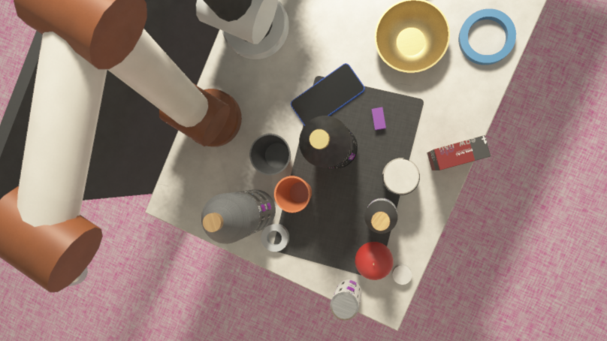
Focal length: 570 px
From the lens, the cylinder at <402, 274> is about 1.154 meters away.
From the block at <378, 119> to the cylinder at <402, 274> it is 0.318 meters.
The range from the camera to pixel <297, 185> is 1.201 meters.
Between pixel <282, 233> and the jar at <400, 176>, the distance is 0.287 meters.
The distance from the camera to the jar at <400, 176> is 1.058 meters.
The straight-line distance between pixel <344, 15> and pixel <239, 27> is 0.269 meters.
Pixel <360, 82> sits 1.178 meters from the camera.
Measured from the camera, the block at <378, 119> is 1.162 meters away.
